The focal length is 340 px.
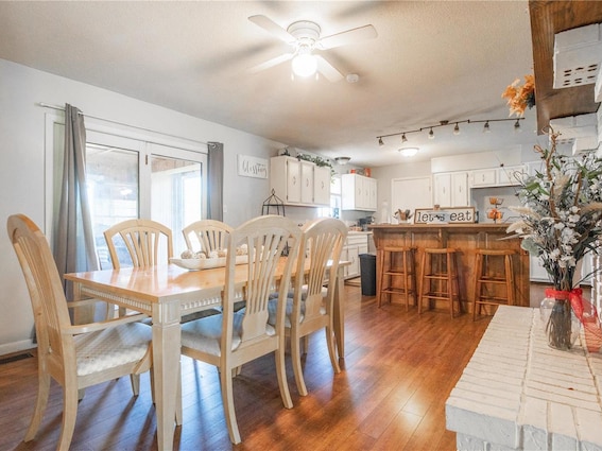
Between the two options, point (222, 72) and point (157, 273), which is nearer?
point (157, 273)

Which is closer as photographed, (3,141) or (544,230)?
(544,230)

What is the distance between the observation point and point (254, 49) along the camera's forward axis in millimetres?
2644

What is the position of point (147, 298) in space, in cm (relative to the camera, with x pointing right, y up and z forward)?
(-66, -31, 146)

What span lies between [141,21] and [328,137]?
3366mm

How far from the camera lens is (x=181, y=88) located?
11.2 feet

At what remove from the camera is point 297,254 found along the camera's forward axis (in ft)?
6.70

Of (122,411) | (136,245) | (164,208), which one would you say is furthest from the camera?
(164,208)

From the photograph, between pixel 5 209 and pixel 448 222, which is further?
pixel 448 222

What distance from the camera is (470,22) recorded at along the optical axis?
2294 millimetres

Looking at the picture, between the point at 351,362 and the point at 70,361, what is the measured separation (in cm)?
185

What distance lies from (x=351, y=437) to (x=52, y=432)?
1.51m

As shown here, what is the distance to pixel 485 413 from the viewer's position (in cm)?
100

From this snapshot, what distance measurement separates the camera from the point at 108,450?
1.58 meters

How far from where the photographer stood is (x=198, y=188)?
445cm

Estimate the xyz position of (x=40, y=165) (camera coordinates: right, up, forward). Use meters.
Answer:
(-2.31, 0.54, 3.04)

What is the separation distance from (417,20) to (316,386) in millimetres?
2529

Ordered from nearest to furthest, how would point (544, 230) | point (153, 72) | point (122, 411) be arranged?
point (544, 230) < point (122, 411) < point (153, 72)

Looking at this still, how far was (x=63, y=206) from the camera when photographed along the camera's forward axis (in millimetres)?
3046

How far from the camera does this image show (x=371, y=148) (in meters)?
6.01

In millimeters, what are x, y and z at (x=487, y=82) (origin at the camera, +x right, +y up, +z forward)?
(1795, 1377, 3223)

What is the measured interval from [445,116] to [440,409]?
3.53 m

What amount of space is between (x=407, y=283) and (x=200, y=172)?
3.01m
